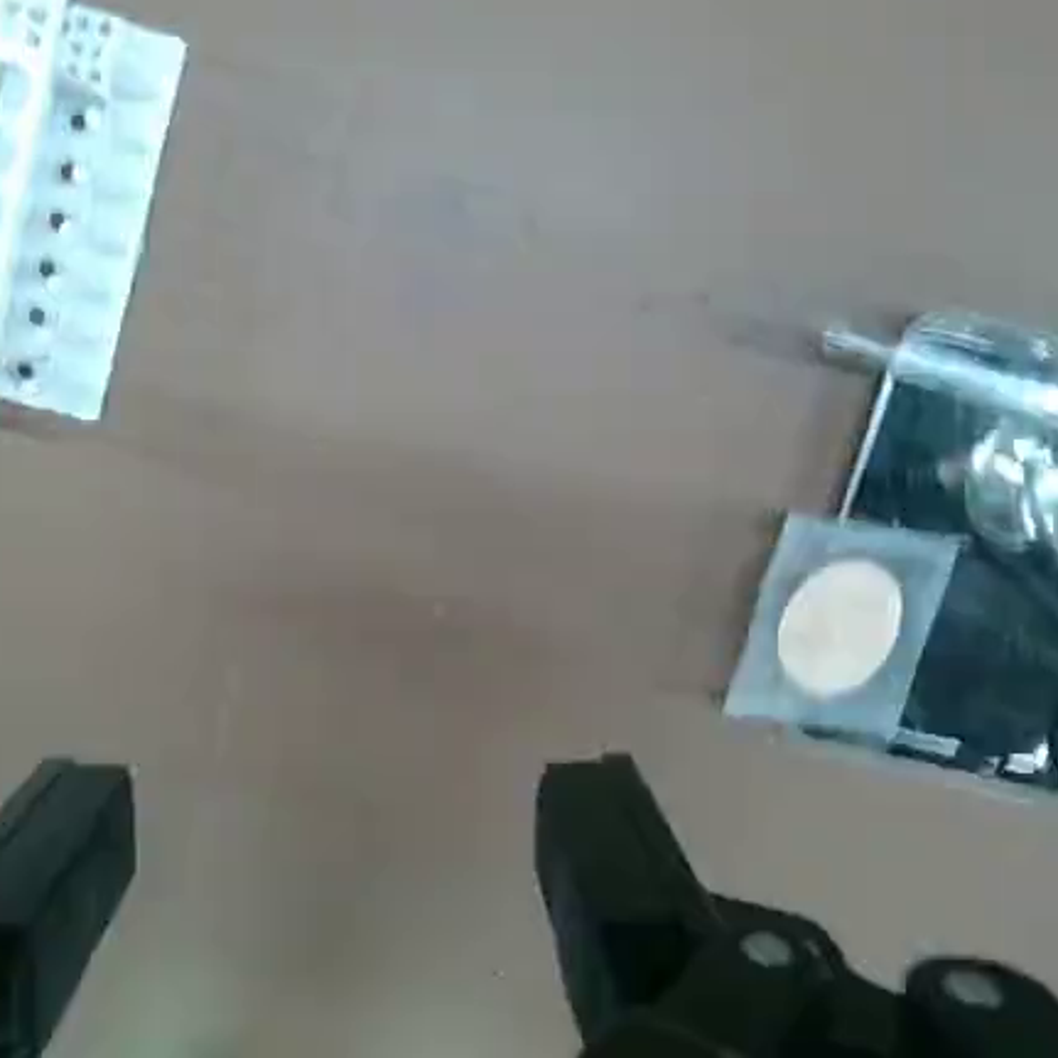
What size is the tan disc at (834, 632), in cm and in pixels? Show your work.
True span ≈ 8.3 cm
Edge pixels: (794, 679), (888, 571)
Span in pixels = √((888 − 794)² + (679 − 571)²) = 143 px
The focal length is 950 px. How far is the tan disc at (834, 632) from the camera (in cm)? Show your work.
Depth = focal length × true span ÷ span in pixels = 950 × 8.3 ÷ 143 = 55.1 cm
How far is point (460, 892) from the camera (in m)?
0.616
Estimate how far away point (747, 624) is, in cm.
57.6
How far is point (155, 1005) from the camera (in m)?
0.639
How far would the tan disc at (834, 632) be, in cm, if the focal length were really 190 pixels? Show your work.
Depth = focal length × true span ÷ span in pixels = 190 × 8.3 ÷ 143 = 11.0 cm
